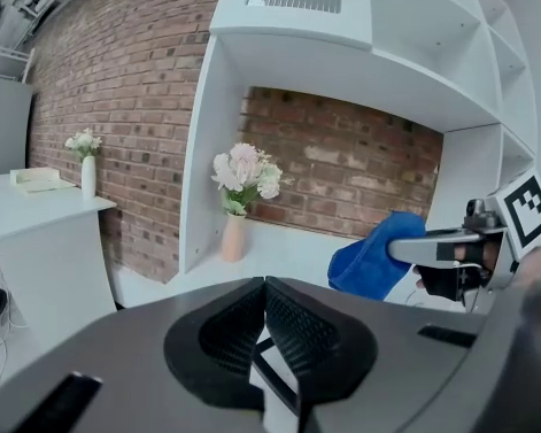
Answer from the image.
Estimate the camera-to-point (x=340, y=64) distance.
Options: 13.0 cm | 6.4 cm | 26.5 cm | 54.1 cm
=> 26.5 cm
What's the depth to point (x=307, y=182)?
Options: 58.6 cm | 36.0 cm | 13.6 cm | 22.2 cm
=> 58.6 cm
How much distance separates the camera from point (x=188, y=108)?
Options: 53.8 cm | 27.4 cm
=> 53.8 cm
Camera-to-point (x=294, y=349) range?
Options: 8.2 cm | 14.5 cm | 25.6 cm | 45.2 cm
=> 8.2 cm
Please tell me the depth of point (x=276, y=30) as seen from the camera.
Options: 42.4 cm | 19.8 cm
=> 19.8 cm
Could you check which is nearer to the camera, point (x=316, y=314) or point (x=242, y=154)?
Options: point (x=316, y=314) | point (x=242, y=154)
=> point (x=316, y=314)
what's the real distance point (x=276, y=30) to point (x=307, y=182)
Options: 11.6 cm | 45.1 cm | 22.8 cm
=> 45.1 cm
